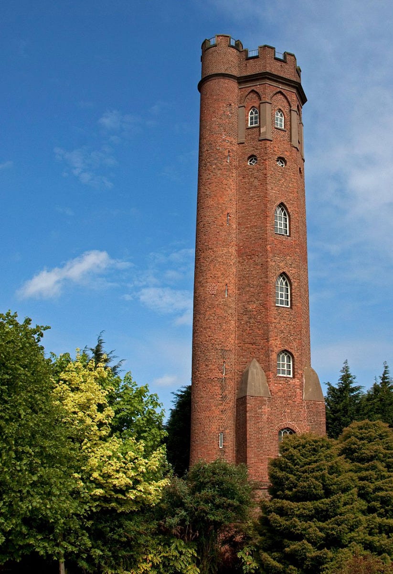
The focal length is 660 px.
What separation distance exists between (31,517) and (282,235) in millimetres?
18876

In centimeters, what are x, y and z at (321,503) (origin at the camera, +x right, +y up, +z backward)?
(429, -741, -2264)

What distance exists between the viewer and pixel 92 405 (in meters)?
24.7

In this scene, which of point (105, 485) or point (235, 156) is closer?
point (105, 485)

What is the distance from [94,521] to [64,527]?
3.18 m

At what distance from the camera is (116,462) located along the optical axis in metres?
23.7

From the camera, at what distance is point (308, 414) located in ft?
103

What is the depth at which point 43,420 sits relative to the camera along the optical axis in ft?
70.6

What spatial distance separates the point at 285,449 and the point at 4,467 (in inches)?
405

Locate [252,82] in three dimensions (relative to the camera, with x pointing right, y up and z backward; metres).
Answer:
(3.12, 11.32, -36.53)

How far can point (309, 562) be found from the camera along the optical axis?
70.9 feet

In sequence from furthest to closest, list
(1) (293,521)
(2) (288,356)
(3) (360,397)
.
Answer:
1. (3) (360,397)
2. (2) (288,356)
3. (1) (293,521)

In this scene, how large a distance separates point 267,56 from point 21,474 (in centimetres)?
2655

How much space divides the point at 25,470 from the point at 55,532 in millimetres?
2954

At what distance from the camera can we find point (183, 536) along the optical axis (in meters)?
25.5

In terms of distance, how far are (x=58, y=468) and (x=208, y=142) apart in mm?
20160

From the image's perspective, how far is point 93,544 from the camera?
24438 mm

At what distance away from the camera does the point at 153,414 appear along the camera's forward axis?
2742 centimetres

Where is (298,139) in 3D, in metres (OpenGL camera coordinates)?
(5.70, 8.26, -37.00)

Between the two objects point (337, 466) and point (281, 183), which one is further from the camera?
point (281, 183)

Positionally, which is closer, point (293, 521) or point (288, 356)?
point (293, 521)

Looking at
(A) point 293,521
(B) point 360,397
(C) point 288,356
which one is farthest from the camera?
(B) point 360,397

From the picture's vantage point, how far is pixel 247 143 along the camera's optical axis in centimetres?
3556
